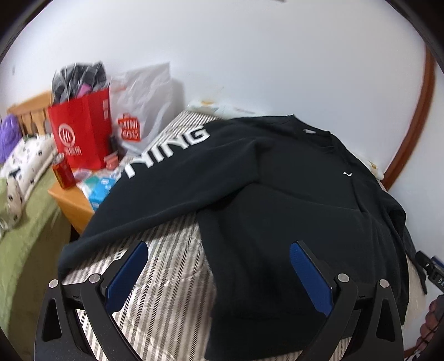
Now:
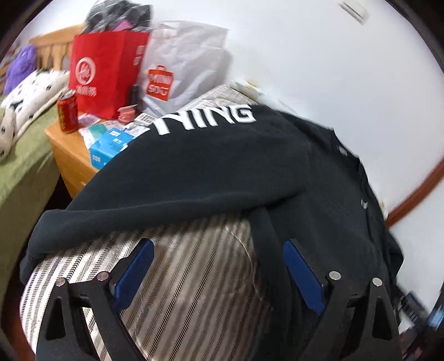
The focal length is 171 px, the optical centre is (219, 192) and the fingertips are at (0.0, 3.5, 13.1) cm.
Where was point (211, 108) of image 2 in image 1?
[168, 141]
